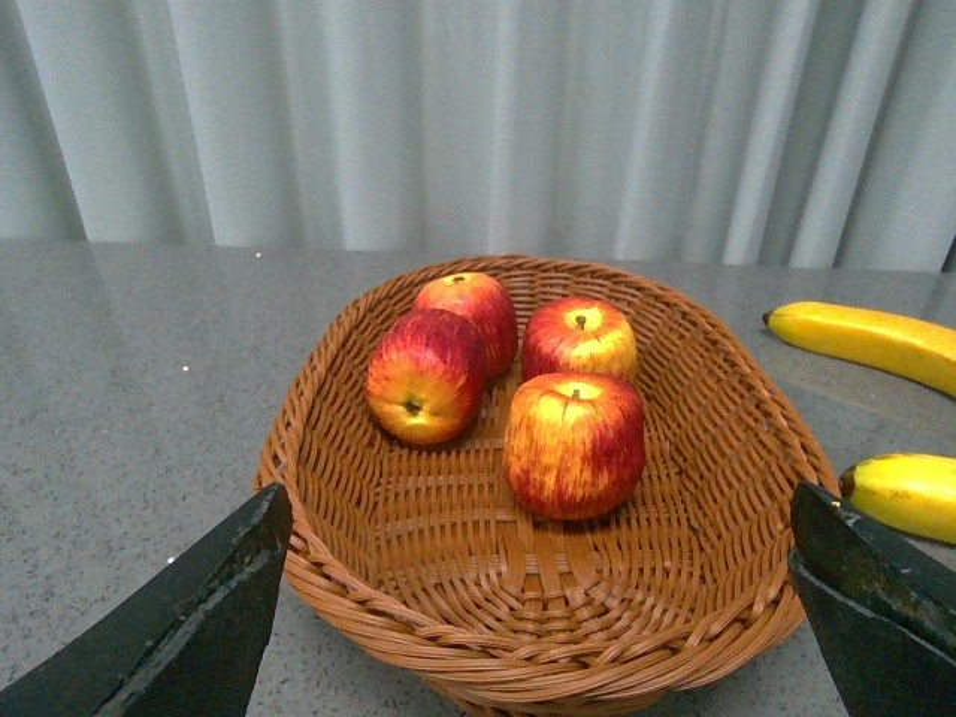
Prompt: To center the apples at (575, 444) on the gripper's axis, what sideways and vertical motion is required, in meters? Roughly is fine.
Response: 0.03 meters to the right; 0.09 meters down

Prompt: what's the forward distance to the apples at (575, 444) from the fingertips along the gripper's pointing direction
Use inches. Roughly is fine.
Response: 5 inches

